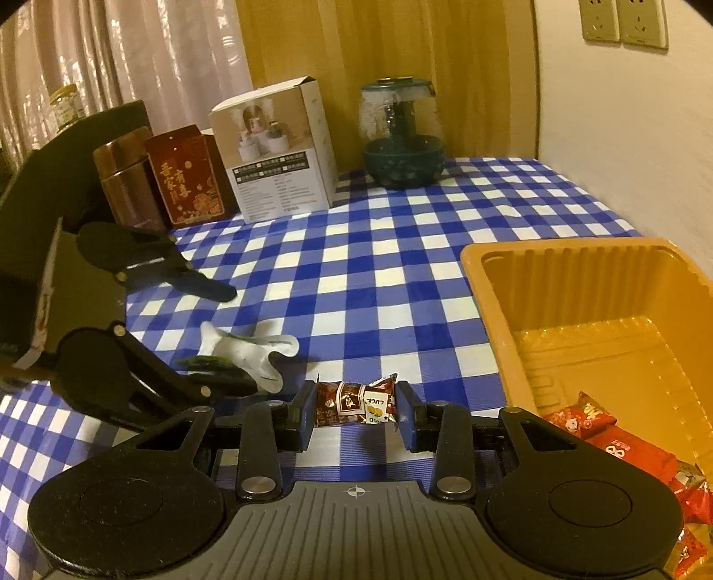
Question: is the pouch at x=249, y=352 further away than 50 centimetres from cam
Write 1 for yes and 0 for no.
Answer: 0

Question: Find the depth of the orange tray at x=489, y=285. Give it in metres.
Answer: 0.183 metres

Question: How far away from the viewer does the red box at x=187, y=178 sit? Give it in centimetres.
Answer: 44.8 centimetres

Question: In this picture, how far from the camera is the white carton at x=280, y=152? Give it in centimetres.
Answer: 40.0 centimetres

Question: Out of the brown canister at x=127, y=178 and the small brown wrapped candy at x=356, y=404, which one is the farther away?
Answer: the brown canister

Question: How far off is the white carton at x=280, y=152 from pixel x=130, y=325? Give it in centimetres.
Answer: 28.8 centimetres

